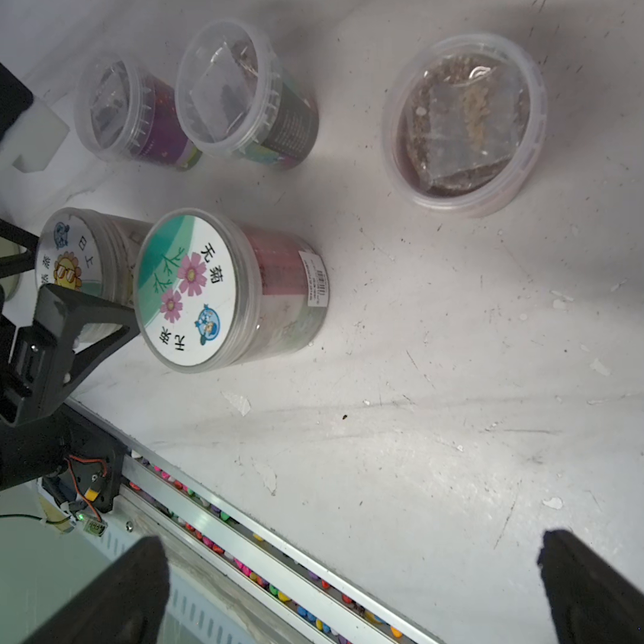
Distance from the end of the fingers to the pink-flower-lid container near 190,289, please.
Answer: 16.1 centimeters.
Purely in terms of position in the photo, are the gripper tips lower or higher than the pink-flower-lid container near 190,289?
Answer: Lower.
